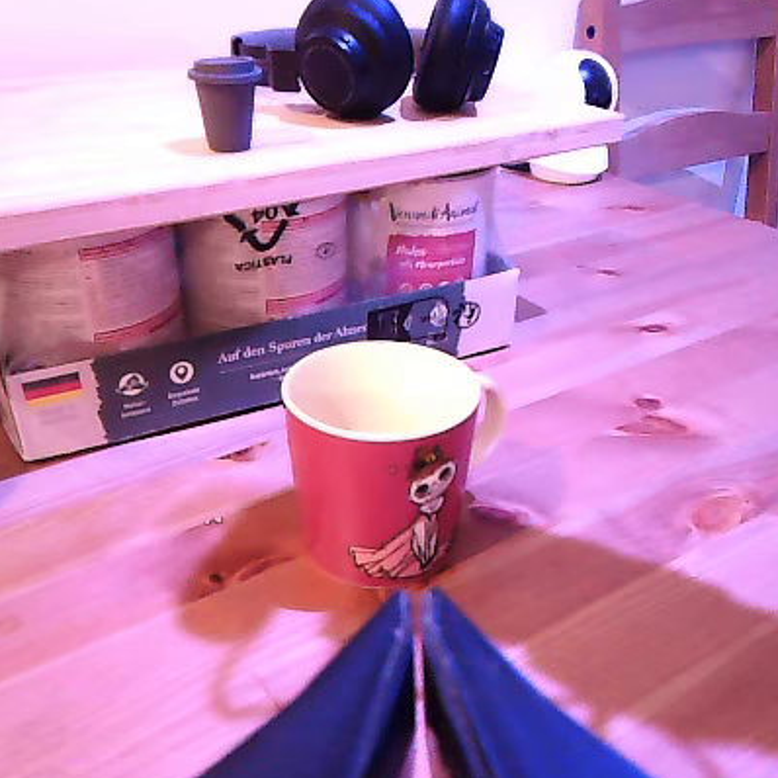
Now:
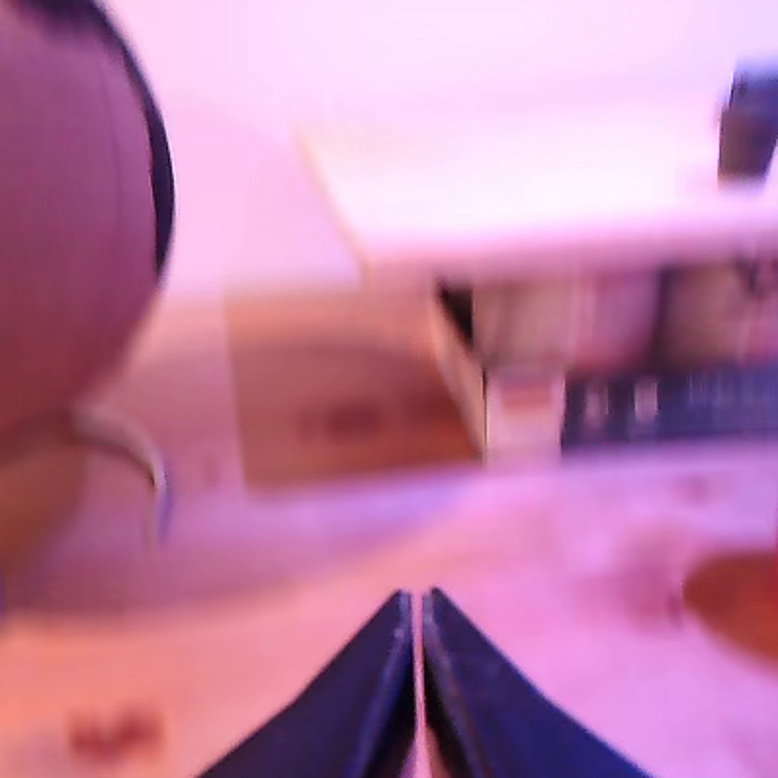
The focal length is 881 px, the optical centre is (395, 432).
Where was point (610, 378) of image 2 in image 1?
[138, 352]
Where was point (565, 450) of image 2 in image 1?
[111, 432]
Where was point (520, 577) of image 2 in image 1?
[60, 574]
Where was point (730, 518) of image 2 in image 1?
[273, 469]
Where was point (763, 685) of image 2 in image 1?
[295, 620]
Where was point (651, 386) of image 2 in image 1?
[183, 357]
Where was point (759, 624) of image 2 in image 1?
[294, 564]
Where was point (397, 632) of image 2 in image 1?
on the gripper
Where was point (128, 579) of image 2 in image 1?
out of view
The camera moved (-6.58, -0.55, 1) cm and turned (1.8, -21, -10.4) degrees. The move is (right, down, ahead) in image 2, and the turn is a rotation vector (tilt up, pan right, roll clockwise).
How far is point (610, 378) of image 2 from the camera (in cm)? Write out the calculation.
In image 1: (138, 352)
Lens distortion: small
With the camera's turn undone = (138, 352) rotated by (-1.8, 21, 10.4) degrees = (482, 368)
Shift in x = 482 - 610 = -128 px
Pixels from centre = 482 - 395 = 87 px
Depth = (focal length * move right - pixels from centre * move ahead) / shift = (881 * (-6.58) - 87 * 1) / (-128) = (-5796.98 - 87) / (-128) = -5883.98 / (-128) = 46.0 cm
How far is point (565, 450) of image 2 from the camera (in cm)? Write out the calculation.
In image 1: (111, 432)
Lens distortion: small
With the camera's turn undone = (111, 432) rotated by (-1.8, 21, 10.4) degrees = (443, 439)
Shift in x = 443 - 565 = -122 px
Pixels from centre = 443 - 395 = 48 px
Depth = (focal length * move right - pixels from centre * move ahead) / shift = (881 * (-6.58) - 48 * 1) / (-122) = (-5796.98 - 48) / (-122) = -5844.98 / (-122) = 47.9 cm
